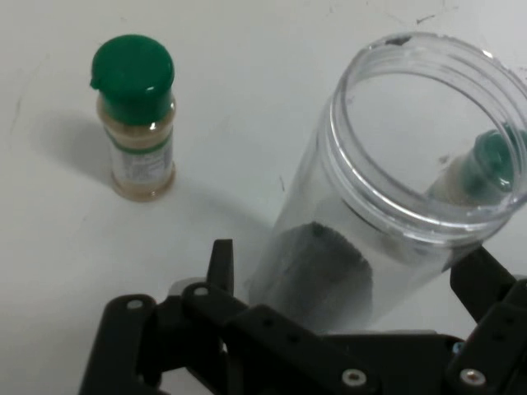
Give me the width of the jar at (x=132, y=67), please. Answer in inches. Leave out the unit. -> 1.4
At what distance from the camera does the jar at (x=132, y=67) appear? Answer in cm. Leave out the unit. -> 22.6
